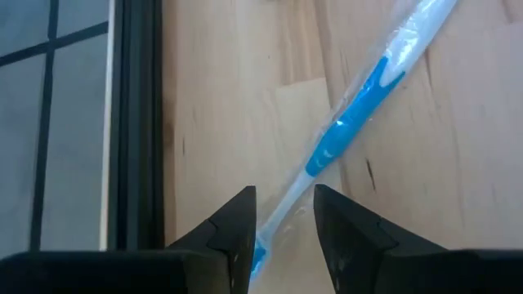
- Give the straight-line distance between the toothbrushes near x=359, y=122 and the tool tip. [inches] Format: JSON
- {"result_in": 1.7}
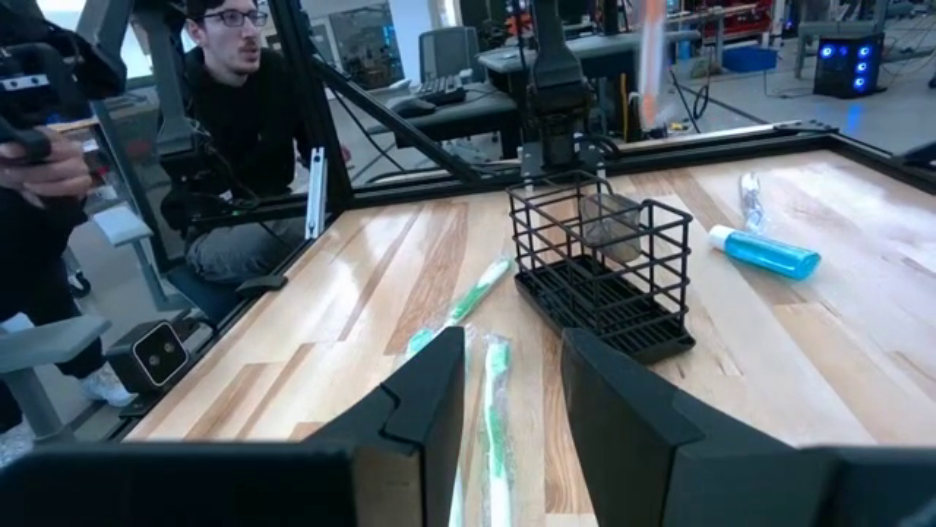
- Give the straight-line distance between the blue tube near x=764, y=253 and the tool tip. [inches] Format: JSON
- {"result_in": 15.4}
